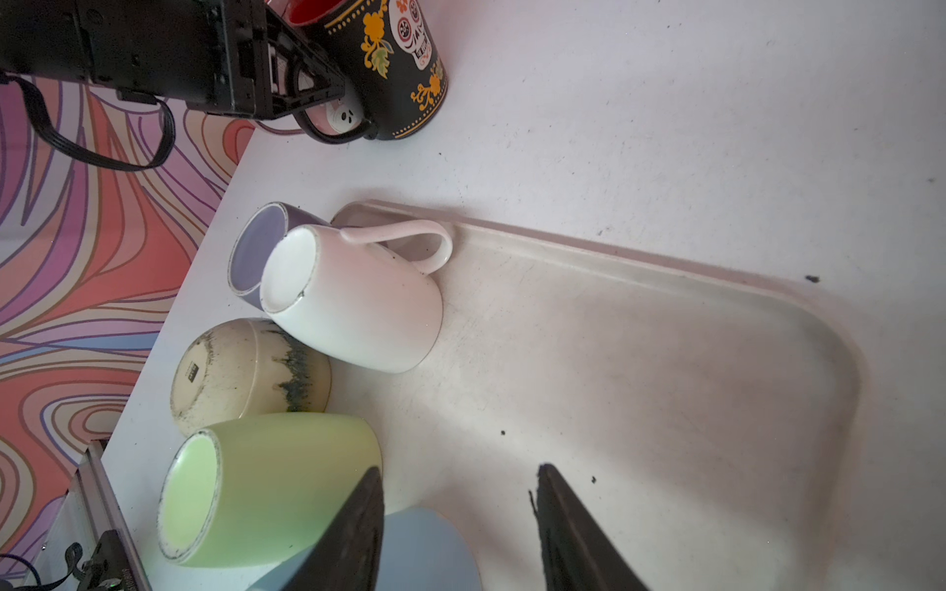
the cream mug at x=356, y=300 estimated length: 5 inches.
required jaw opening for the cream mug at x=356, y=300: 3 inches.
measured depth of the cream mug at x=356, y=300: 7 inches.
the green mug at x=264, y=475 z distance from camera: 7 inches.
